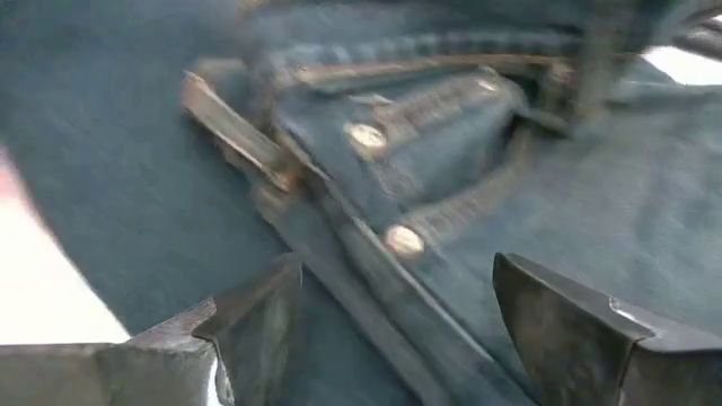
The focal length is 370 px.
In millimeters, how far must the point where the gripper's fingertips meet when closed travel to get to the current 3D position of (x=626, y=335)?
60

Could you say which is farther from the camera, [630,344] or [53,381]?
[630,344]

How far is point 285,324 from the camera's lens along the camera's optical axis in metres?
0.091

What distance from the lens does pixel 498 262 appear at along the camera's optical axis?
0.104 meters

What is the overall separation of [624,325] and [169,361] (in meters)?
0.072

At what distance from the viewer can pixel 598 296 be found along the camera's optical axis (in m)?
0.075

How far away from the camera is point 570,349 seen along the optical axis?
0.072 m

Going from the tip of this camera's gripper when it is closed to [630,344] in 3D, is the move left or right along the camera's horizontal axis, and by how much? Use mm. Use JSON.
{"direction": "right", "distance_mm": 32}

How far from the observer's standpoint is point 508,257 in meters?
0.100

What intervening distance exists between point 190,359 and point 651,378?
0.068m

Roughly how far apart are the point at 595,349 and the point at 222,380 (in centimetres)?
6.6

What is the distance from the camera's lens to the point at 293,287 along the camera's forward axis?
9.7 centimetres

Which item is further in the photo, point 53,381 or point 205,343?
point 205,343

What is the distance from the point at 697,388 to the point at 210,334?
0.071m

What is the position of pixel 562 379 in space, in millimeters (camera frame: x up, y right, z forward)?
(-36, 41, 75)

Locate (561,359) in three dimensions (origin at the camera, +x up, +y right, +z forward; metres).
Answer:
(-0.032, 0.041, 0.075)

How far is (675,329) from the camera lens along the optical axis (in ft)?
0.201

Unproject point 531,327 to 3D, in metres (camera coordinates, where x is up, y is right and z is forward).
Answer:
(-0.029, 0.040, 0.086)

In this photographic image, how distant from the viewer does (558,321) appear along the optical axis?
2.98 inches

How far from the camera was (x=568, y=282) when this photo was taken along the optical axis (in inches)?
3.25

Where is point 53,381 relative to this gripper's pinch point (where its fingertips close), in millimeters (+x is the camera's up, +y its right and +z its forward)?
(2, -41, -74)
